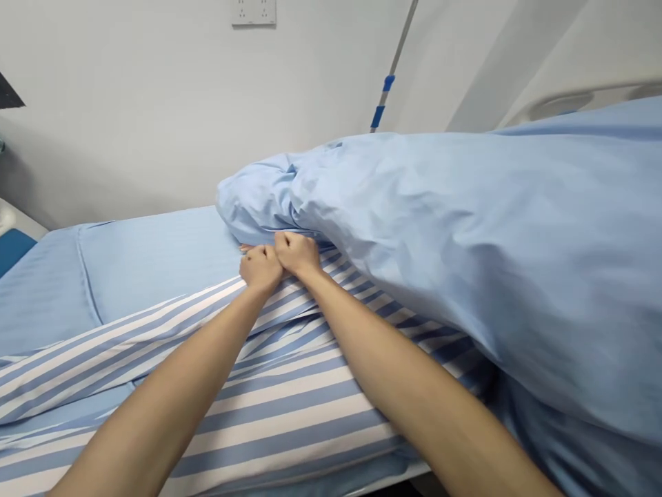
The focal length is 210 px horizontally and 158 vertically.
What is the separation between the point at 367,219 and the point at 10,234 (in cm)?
102.5

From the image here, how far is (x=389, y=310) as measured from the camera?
14.09 inches

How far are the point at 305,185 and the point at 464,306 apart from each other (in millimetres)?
275

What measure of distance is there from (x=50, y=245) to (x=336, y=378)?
942 mm

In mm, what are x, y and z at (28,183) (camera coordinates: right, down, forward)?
(-1514, -456, 647)

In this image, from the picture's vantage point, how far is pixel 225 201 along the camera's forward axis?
461mm

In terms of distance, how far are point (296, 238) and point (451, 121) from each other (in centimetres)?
112.2

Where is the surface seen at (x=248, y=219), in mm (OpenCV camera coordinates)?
(-179, -89, 454)

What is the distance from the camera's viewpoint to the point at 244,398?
224mm

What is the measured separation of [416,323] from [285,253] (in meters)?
0.212

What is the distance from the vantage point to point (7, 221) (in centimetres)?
36.7

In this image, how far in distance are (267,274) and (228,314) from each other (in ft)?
0.344

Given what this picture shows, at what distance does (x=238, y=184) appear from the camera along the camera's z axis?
44.8 cm

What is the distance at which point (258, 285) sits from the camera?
28.2 centimetres

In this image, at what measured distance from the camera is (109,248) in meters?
0.479

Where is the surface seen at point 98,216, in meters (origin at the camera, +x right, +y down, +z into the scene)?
(-1.396, -0.267, 0.931)

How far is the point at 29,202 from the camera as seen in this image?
688 millimetres

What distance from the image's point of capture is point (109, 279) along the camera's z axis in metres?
0.399
